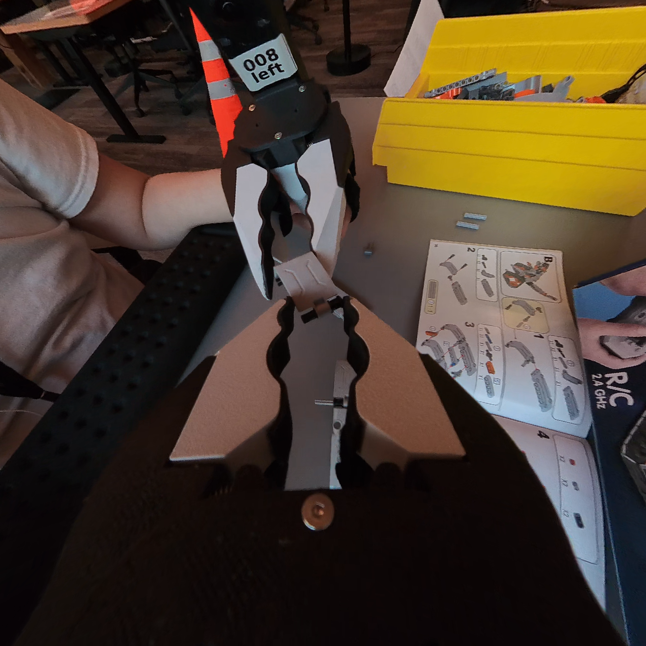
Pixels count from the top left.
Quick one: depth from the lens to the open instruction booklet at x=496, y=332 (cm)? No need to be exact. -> 23cm.
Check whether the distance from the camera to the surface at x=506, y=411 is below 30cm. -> Yes
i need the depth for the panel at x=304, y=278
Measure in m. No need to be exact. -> 0.15m or so.
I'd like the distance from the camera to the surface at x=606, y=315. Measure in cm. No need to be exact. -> About 19cm from the camera.
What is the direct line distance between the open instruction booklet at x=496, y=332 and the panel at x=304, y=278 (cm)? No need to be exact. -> I get 18cm.
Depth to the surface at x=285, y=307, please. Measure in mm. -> Around 123mm.
